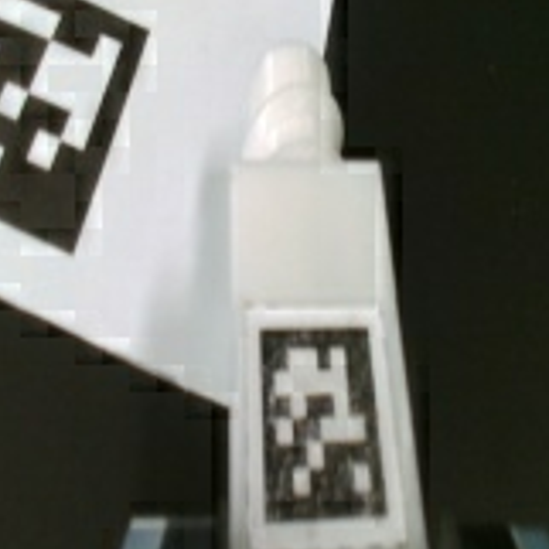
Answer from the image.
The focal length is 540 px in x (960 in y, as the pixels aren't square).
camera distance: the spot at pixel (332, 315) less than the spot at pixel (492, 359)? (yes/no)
Yes.
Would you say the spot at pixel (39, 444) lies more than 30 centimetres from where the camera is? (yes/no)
No.
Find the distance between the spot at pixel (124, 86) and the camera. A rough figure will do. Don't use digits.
Fifteen centimetres.
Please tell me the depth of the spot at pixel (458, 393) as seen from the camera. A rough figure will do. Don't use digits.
Thirteen centimetres.
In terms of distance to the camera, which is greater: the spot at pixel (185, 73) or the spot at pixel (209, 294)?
The spot at pixel (185, 73).
